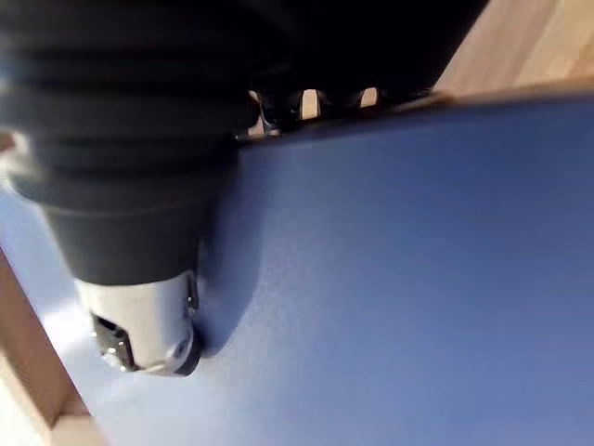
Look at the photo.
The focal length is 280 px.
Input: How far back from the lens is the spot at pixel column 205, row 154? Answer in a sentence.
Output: The camera is separated from the spot at pixel column 205, row 154 by 6.8 centimeters.
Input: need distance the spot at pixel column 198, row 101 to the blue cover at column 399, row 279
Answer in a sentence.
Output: The spot at pixel column 198, row 101 and the blue cover at column 399, row 279 are 6.6 centimeters apart.
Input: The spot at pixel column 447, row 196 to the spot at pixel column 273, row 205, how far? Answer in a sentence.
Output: The spot at pixel column 447, row 196 and the spot at pixel column 273, row 205 sit about 4.2 centimeters from each other.
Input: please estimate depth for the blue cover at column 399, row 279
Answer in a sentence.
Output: The scene depth at the blue cover at column 399, row 279 is 7.6 centimeters.
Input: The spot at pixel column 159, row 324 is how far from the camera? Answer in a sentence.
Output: The camera sees the spot at pixel column 159, row 324 at a depth of 8.4 centimeters.
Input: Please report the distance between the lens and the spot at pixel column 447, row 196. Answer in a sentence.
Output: The camera is separated from the spot at pixel column 447, row 196 by 6.1 centimeters.
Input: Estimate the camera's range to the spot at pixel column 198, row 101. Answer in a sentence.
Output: From the lens, the spot at pixel column 198, row 101 is about 6.0 centimeters away.
